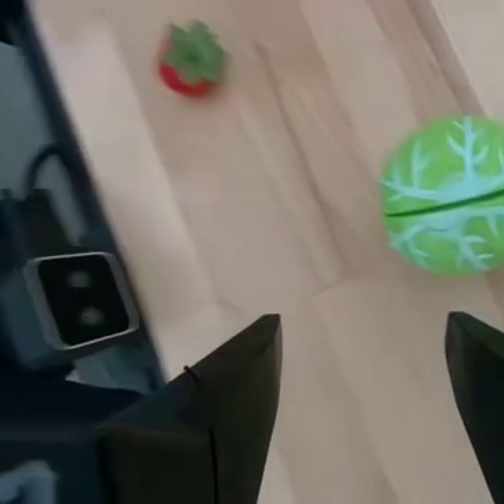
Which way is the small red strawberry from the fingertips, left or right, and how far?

Roughly 6.6 cm left.

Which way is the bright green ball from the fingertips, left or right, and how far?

Roughly 3.0 cm right.

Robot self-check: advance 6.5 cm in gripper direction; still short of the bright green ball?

no

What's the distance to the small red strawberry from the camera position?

It's about 19.6 cm away.

